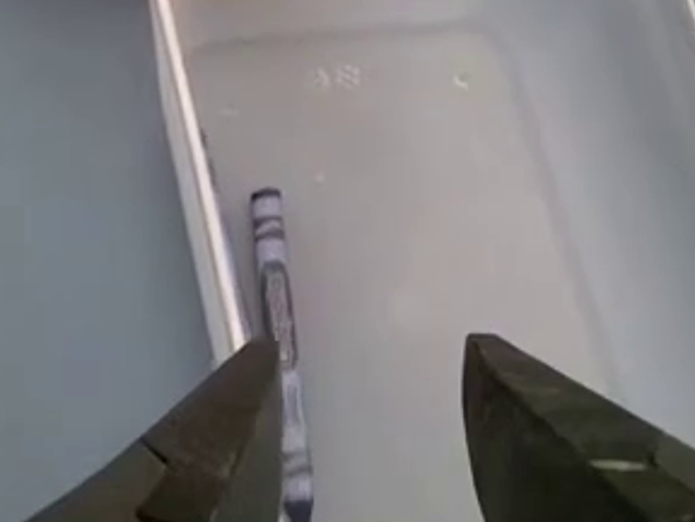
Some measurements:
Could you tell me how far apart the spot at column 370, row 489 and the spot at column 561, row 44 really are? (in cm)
13.7 cm.
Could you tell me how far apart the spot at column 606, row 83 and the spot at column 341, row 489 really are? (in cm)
12.9 cm.
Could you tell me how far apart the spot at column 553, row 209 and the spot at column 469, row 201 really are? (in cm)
2.7 cm.
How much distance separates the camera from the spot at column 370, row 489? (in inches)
8.0 in.
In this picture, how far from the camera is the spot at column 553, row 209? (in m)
0.238 m.
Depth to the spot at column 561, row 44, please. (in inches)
9.2 in.
